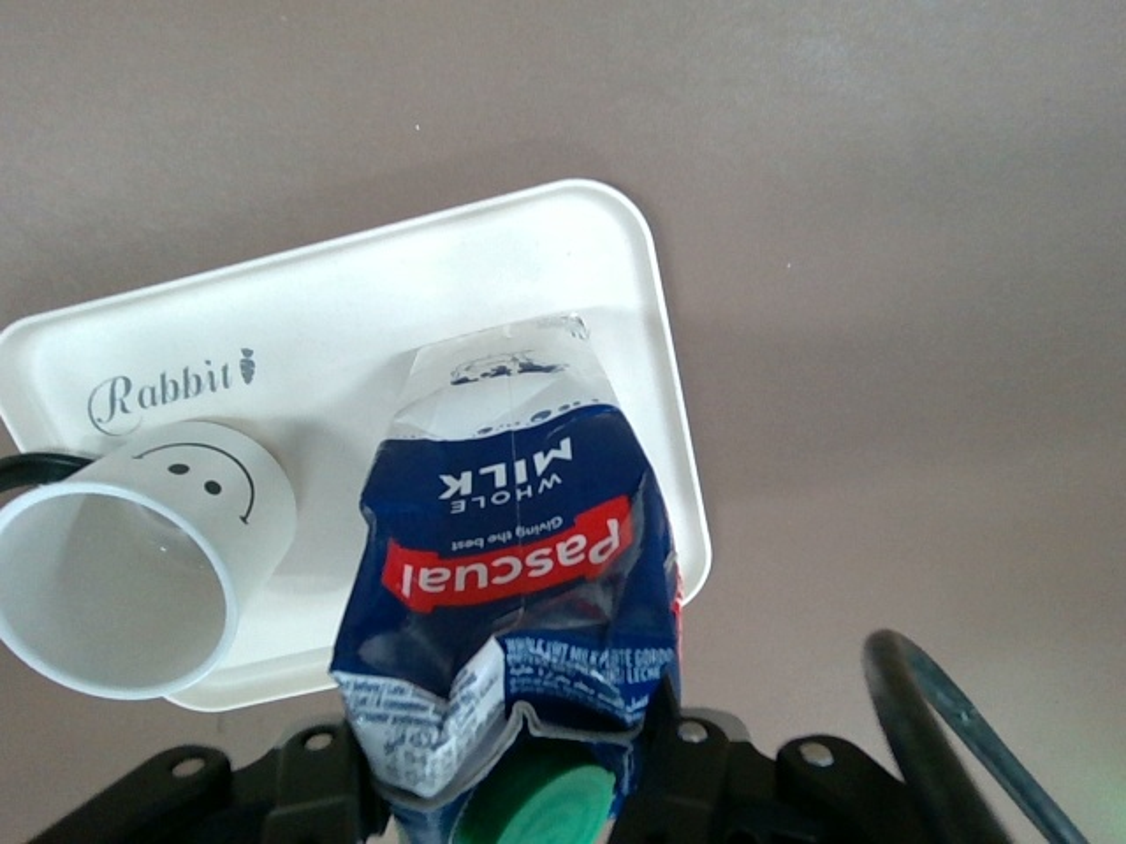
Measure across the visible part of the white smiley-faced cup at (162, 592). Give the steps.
Actual size: about 9.1 cm
Opposite edges: (94, 463), (205, 674)
Size in the image = sqrt((205 - 94)^2 + (674 - 463)^2) = 238 px
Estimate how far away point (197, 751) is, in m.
0.109
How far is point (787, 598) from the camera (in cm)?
36.8
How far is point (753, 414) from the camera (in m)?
0.332
